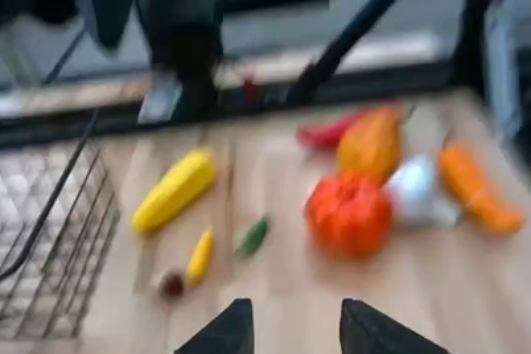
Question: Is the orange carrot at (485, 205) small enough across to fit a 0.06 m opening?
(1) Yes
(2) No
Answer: (1) Yes

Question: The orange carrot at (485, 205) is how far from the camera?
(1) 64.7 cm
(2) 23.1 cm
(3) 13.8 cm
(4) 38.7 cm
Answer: (4) 38.7 cm

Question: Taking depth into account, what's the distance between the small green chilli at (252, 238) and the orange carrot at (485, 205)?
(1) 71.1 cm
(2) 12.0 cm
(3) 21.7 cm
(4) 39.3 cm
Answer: (3) 21.7 cm

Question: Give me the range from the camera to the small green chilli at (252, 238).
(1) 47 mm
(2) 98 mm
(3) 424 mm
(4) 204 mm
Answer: (3) 424 mm

